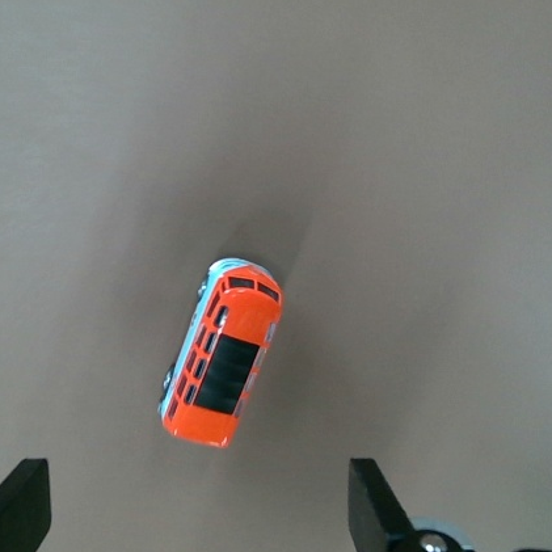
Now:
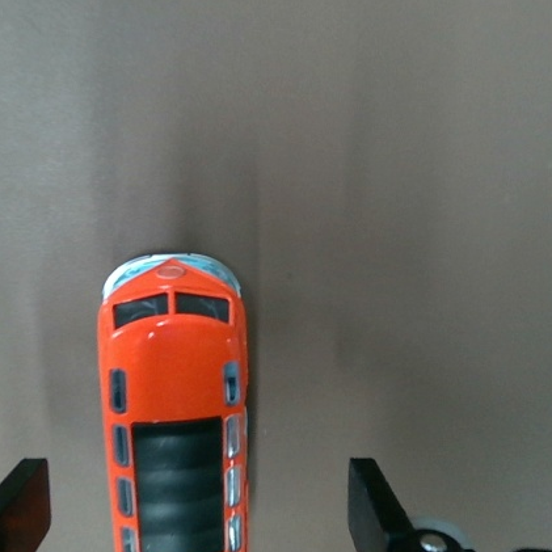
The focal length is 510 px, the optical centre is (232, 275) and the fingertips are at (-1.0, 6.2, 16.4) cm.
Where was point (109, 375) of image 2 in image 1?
[219, 307]
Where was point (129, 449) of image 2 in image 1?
[213, 345]
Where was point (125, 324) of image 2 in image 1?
[233, 287]
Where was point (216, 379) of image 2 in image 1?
[265, 327]
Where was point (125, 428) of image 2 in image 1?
[216, 334]
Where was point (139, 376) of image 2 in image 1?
[234, 314]
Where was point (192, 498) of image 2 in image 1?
[230, 379]
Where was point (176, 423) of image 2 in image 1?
[240, 340]
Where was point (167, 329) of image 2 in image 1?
[253, 297]
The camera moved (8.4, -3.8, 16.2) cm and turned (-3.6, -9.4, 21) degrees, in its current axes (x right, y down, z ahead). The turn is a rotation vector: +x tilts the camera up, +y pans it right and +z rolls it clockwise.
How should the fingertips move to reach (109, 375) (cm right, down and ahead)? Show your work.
In image 1: (219, 307)
Lens distortion: small
Corrected for the turn = (219, 307) rotated by (3.6, 9.4, -21) degrees = (308, 263)
Shift in x = 308 - 109 = 199 px
Pixels from centre = 308 - 232 = 76 px
Depth = (focal length * move right - pixels from centre * move ahead) / shift = (510 * 8.4 - 76 * 16.2) / 199 = (4284 - 1231.2) / 199 = 3052.8 / 199 = 15.3 cm
Right of the camera = (x - centre x) * depth / focal length = (109 - 232) * 15.3 / 510 = -3.7 cm
Down from the camera = (y - centre y) * depth / focal length = (375 - 275) * 15.3 / 510 = 3.0 cm
From the fingertips = (right, down, depth) - fingertips = (-3.7, 3.0, 15.3) - (-1.0, 6.2, 16.4) = (-2.7, -3.2, -1.1) cm
If I closed now, would that point be between the fingertips? no
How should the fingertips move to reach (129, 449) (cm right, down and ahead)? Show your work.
In image 1: (213, 345)
Lens distortion: small
Corrected for the turn = (213, 345) rotated by (3.6, 9.4, -21) degrees = (316, 301)
Shift in x = 316 - 129 = 187 px
Pixels from centre = 316 - 232 = 84 px
Depth = (focal length * move right - pixels from centre * move ahead) / shift = (510 * 8.4 - 84 * 16.2) / 187 = (4284 - 1360.8) / 187 = 2923.2 / 187 = 15.6 cm
Right of the camera = (x - centre x) * depth / focal length = (129 - 232) * 15.6 / 510 = -3.2 cm
Down from the camera = (y - centre y) * depth / focal length = (449 - 275) * 15.6 / 510 = 5.3 cm
From the fingertips = (right, down, depth) - fingertips = (-3.2, 5.3, 15.6) - (-1.0, 6.2, 16.4) = (-2.2, -0.9, -0.8) cm
If I closed now, would that point be between the fingertips? maybe
